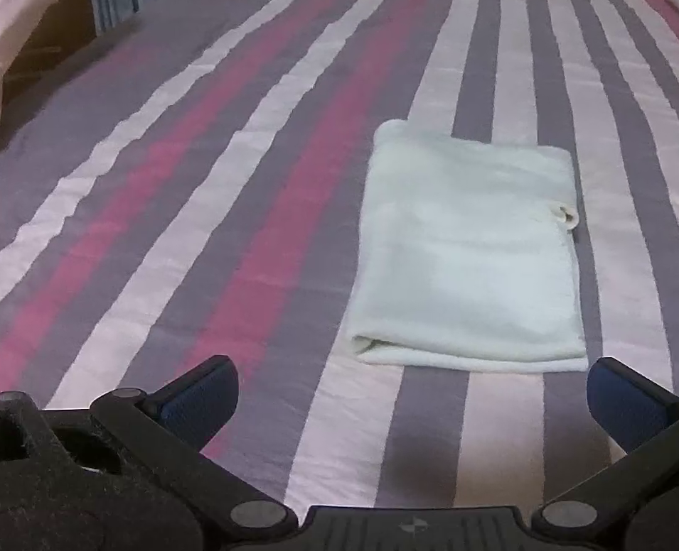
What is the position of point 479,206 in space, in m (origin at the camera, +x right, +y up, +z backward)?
(0.120, 0.059, -0.444)

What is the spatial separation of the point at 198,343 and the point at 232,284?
6.7cm

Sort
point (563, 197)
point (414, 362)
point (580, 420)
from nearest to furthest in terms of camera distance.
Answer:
point (580, 420), point (414, 362), point (563, 197)

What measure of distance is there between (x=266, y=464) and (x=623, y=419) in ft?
0.871

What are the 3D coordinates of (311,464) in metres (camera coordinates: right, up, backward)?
(-0.021, -0.121, -0.328)

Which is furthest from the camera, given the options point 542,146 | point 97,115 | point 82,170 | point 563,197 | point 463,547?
point 97,115

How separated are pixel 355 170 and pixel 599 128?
12.20 inches

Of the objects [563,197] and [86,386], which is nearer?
[86,386]

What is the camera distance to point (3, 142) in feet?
2.284

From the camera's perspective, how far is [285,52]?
0.821m

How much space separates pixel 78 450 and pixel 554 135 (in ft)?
2.007

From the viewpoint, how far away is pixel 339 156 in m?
0.578

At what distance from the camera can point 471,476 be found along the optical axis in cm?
31.2

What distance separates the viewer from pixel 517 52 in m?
0.762

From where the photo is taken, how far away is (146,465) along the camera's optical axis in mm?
75

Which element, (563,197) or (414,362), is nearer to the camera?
(414,362)

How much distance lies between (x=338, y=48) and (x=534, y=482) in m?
0.728

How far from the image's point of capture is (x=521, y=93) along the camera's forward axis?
2.165 feet

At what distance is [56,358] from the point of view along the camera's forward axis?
16.11 inches

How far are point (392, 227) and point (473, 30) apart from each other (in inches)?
23.43

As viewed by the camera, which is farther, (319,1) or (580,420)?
(319,1)

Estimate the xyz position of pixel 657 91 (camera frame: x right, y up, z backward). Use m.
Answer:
(0.468, 0.273, -0.657)

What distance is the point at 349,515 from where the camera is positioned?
6.4cm
